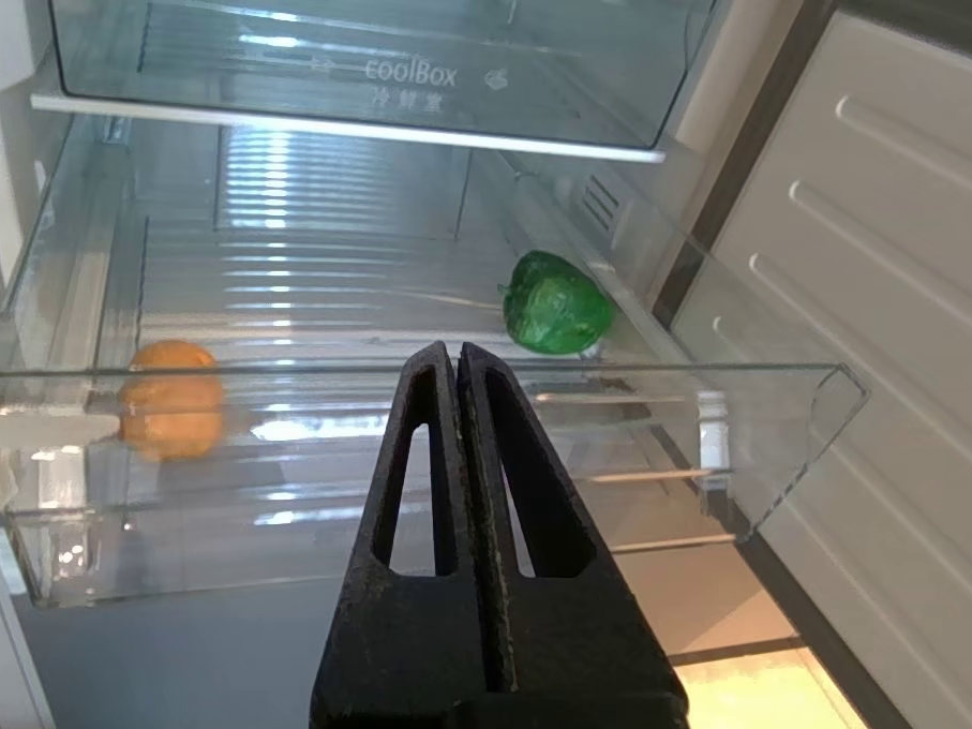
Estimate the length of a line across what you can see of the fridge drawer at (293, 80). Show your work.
True span: about 44.1 cm
Opposite edges: (54, 80), (684, 80)
Span in pixels = 684 - 54 = 630 px
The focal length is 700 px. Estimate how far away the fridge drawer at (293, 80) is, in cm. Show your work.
Distance = focal length * true span / span in pixels = 700 * 44.1 / 630 = 49.0 cm
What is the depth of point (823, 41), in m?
0.421
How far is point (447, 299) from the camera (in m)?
0.640
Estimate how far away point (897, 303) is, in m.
0.383
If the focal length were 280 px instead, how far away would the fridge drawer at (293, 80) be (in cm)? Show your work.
Distance = focal length * true span / span in pixels = 280 * 44.1 / 630 = 19.6 cm
